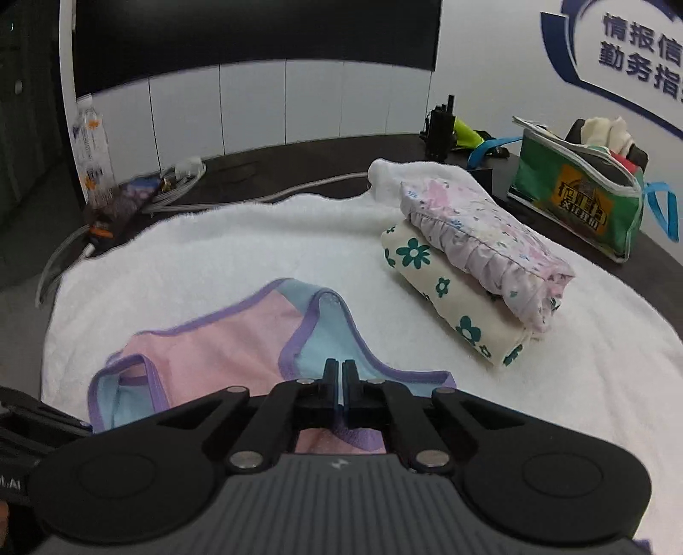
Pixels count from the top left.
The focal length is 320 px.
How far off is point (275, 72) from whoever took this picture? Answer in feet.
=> 5.1 feet
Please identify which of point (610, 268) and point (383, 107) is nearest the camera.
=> point (610, 268)
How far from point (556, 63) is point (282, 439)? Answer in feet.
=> 9.0 feet
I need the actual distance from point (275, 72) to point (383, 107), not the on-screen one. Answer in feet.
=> 2.8 feet
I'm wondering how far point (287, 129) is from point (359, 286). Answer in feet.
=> 6.1 feet
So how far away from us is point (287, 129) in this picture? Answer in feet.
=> 6.0 feet
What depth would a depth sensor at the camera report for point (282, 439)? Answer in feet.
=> 0.2 feet
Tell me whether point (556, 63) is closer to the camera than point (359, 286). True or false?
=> false
